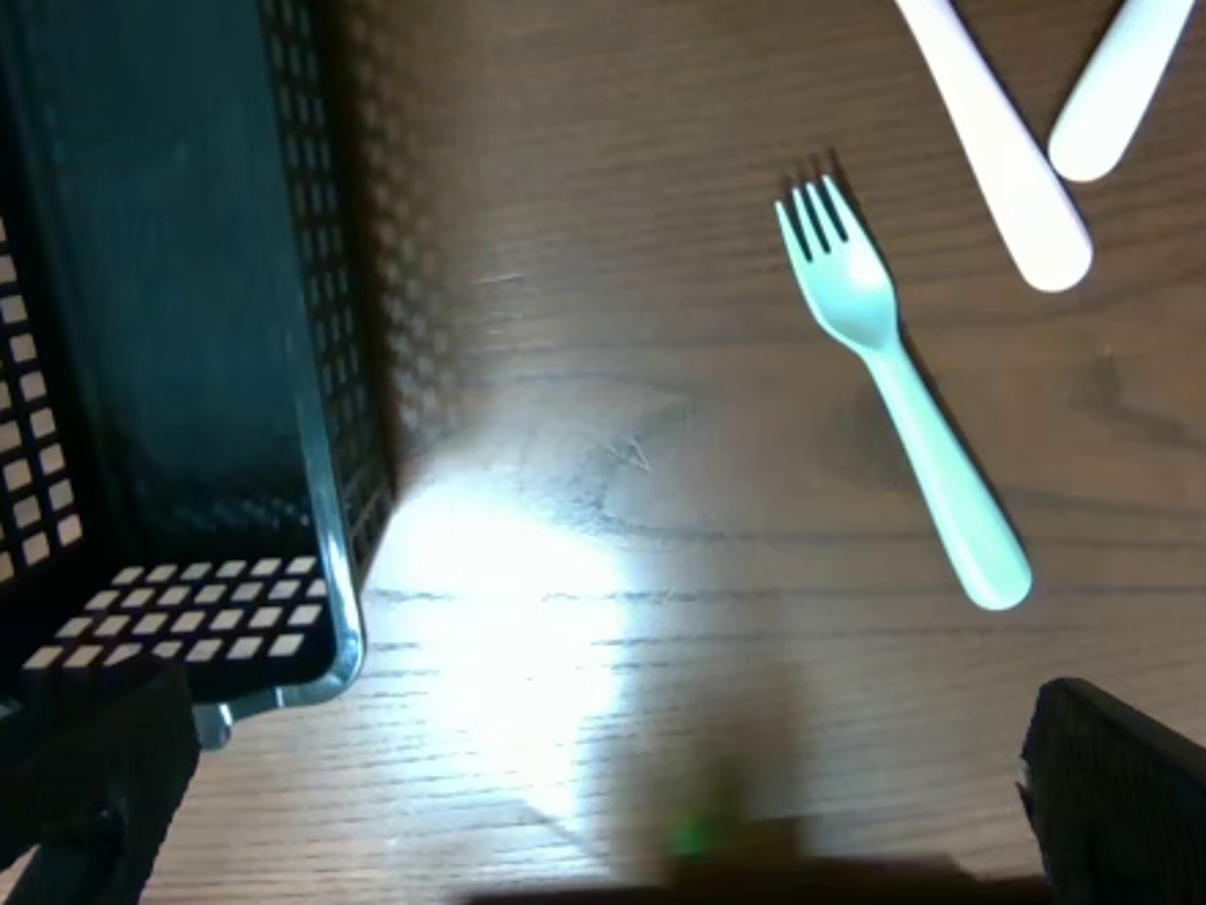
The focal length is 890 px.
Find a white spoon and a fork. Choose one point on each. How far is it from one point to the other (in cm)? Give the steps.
White spoon: pixel (1026, 214), depth: about 26.7 cm
Fork: pixel (843, 277), depth: about 27.6 cm
Offset in the image plane: about 5.6 cm
Depth offset = 27.6 - 26.7 = 0.9 cm
Straight-line distance = sqrt(offset in the image plane^2 + depth offset^2) = sqrt(5.6^2 + 0.9^2) = 5.7 cm
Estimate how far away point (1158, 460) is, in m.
0.290
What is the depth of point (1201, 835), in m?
0.068
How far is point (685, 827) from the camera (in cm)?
33.5
